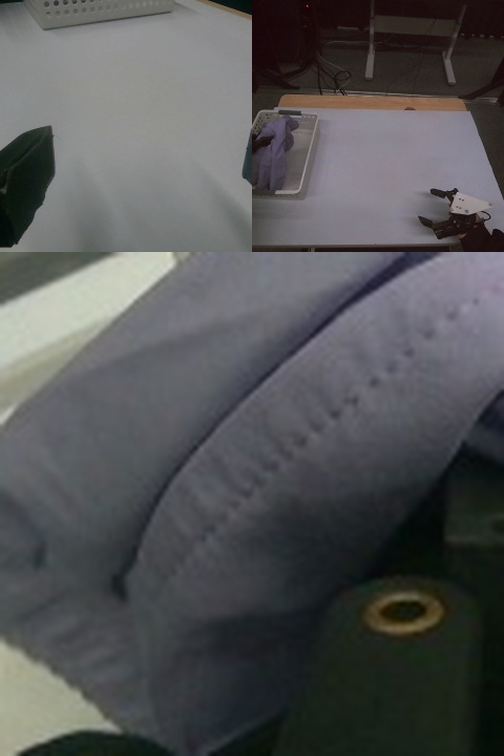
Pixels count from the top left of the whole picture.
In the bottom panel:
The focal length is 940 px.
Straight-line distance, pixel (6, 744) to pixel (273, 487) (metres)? 0.206 metres
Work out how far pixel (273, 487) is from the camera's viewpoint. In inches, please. 3.6 inches
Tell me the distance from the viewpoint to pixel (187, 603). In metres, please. 0.097 metres
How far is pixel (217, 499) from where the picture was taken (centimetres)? 9.4 centimetres
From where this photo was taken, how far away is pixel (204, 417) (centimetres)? 9.7 centimetres
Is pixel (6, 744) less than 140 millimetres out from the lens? No
